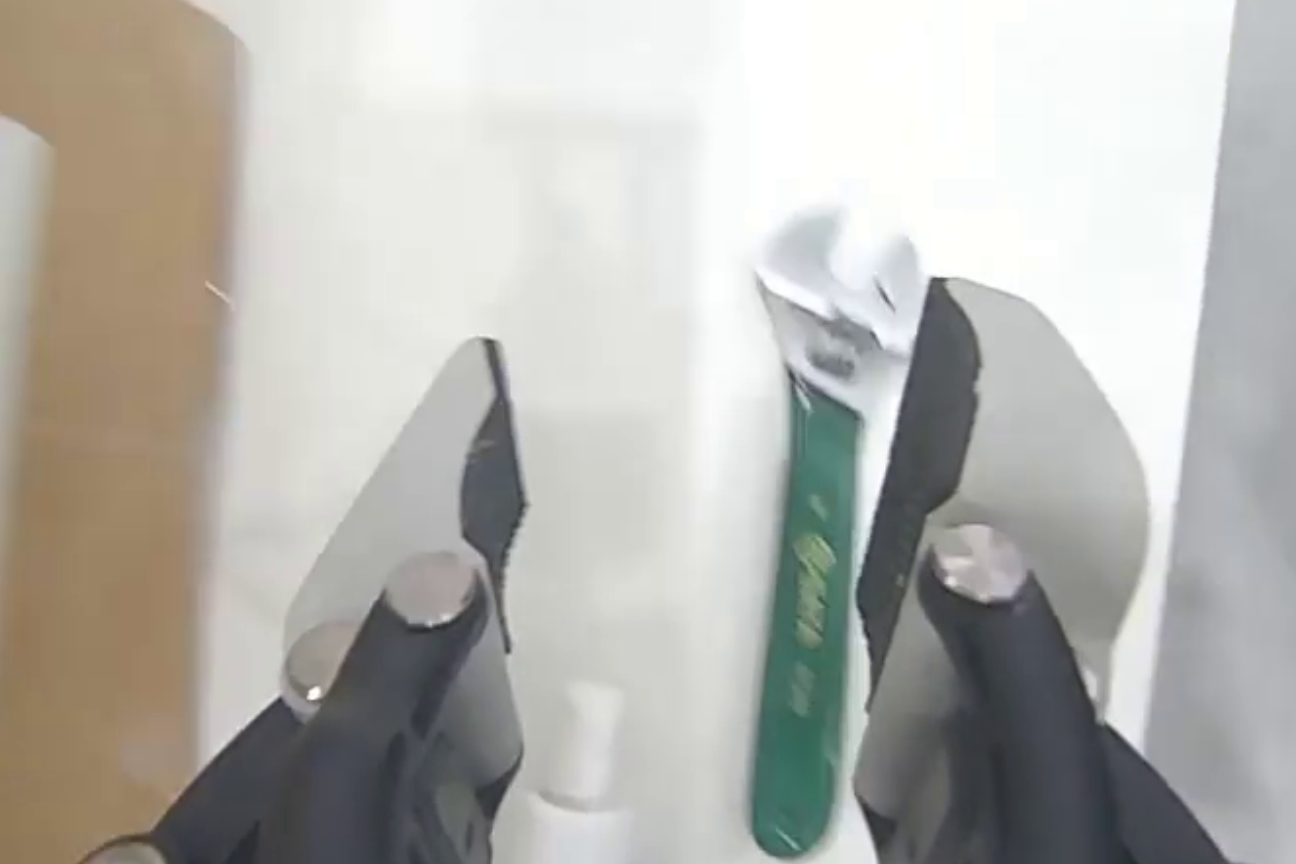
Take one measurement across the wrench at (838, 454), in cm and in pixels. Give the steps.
Real size: about 14.0 cm
Endpoints: (834, 810), (841, 210)
Size in the image = sqrt((841 - 834)^2 + (810 - 210)^2) = 600 px
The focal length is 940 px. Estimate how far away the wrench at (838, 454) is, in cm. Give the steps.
Depth = focal length * real size / size in the image = 940 * 14.0 / 600 = 21.9 cm
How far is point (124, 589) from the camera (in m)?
0.238
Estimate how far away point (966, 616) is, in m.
0.081
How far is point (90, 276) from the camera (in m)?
0.225
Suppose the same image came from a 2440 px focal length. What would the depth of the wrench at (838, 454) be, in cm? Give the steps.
Depth = focal length * real size / size in the image = 2440 * 14.0 / 600 = 56.9 cm
